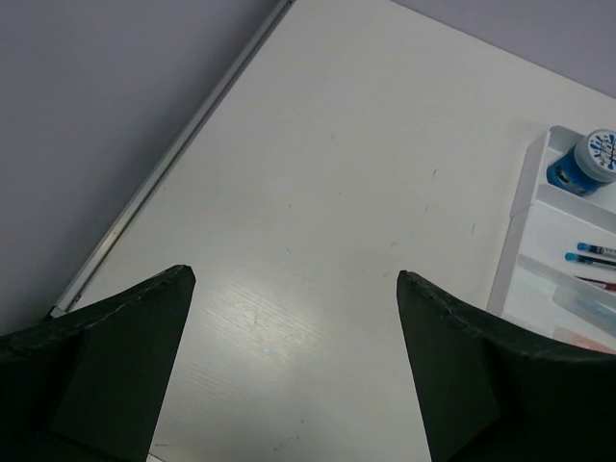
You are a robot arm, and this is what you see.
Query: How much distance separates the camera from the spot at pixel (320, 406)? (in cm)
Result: 38.7 cm
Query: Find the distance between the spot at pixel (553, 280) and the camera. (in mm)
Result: 452 mm
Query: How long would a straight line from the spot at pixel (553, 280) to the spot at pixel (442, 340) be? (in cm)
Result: 44.1 cm
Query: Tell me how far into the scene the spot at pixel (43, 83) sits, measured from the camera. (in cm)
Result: 31.5 cm
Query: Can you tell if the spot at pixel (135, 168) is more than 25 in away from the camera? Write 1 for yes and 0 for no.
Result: 0
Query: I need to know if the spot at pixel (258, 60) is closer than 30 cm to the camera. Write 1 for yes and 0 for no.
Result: 0
